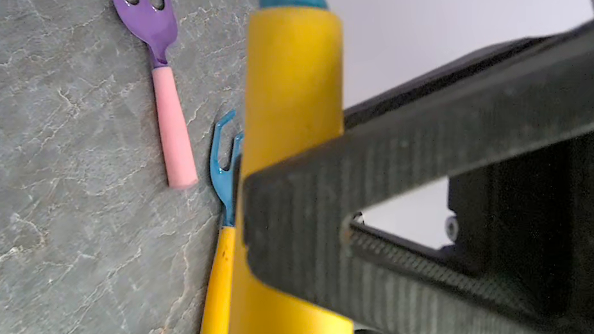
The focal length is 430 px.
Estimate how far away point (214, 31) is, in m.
0.469
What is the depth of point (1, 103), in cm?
27.6
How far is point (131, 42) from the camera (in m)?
0.369
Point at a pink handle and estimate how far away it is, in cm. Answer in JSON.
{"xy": [176, 141], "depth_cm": 37.1}
